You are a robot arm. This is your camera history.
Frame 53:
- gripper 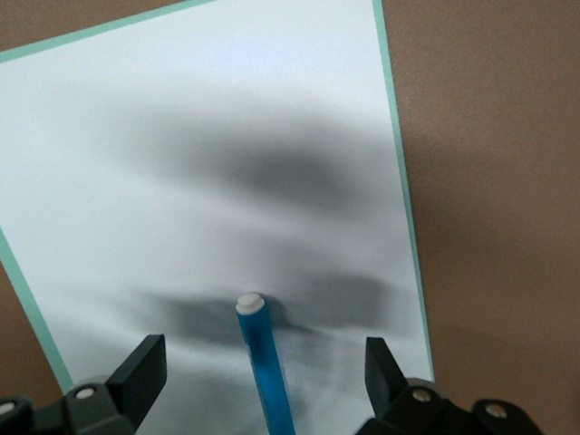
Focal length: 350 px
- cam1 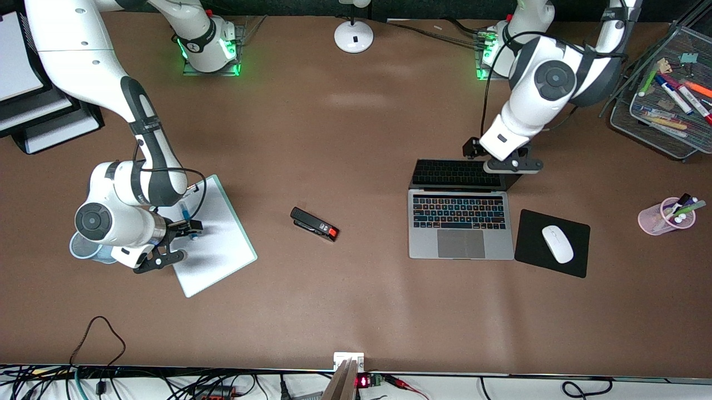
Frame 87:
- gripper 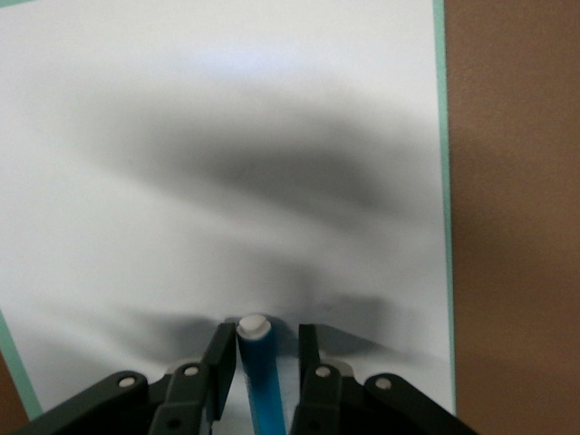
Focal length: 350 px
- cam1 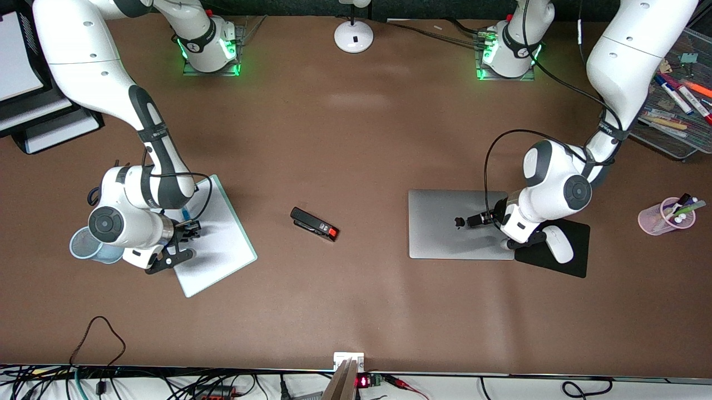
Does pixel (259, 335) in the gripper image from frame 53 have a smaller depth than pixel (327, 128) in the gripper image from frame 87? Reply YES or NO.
NO.
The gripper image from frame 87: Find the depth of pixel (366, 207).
0.147 m.
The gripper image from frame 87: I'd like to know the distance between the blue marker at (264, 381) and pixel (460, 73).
0.152 m.
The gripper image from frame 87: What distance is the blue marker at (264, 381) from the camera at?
0.156 m.
